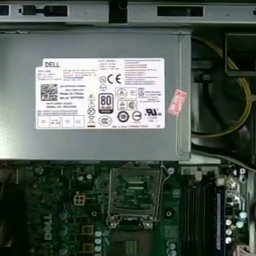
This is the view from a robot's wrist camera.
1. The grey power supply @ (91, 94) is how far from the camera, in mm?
about 212 millimetres
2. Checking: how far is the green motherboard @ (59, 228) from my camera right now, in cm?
about 34.3 centimetres
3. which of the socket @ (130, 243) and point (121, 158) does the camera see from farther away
the socket @ (130, 243)
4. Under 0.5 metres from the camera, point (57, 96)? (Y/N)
Y
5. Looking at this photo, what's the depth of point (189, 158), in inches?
about 8.4 inches
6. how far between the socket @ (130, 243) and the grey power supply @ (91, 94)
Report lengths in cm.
about 19.2 centimetres
